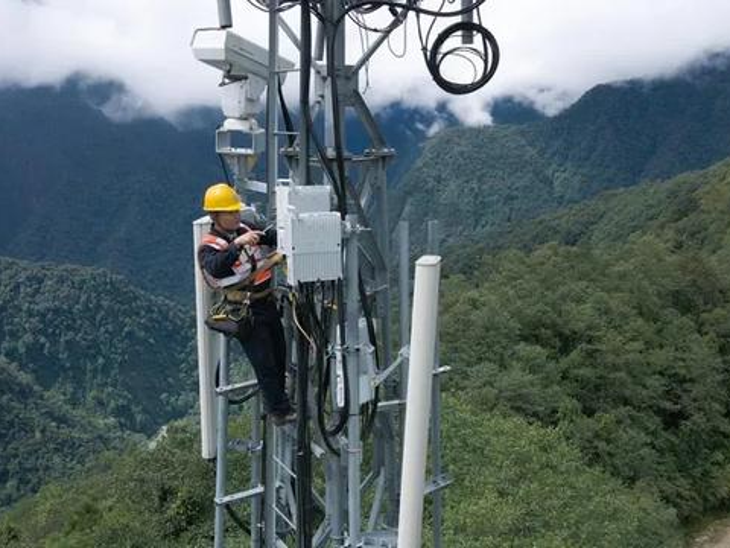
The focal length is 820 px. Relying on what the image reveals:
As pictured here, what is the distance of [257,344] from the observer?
21.5ft

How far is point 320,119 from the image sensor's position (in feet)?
21.0

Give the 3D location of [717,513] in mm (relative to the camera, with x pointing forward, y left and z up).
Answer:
(34212, -14628, -9953)

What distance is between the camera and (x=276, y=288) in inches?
261

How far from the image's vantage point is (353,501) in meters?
5.96

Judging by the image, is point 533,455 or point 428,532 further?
point 533,455

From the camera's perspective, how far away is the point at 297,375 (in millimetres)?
6287

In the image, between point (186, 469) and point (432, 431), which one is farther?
point (186, 469)

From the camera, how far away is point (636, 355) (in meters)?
35.7

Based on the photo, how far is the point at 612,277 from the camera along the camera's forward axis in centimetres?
4368

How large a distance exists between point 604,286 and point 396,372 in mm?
37831

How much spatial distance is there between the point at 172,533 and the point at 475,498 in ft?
28.7

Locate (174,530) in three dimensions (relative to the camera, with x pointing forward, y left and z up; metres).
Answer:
(23.21, 5.40, -7.24)

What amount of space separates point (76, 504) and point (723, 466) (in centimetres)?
2652

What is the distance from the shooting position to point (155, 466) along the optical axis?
2529cm

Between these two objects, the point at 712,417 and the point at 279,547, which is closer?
the point at 279,547

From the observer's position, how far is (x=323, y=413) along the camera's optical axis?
6.17 meters

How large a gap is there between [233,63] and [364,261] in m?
1.82

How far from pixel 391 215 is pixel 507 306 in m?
31.8

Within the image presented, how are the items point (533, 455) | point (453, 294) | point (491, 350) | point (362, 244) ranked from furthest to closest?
point (453, 294) → point (491, 350) → point (533, 455) → point (362, 244)

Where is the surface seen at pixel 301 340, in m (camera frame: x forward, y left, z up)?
(6.15, 0.47, -0.50)

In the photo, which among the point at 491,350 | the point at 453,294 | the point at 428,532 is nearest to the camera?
the point at 428,532

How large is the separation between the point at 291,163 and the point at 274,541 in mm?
3146
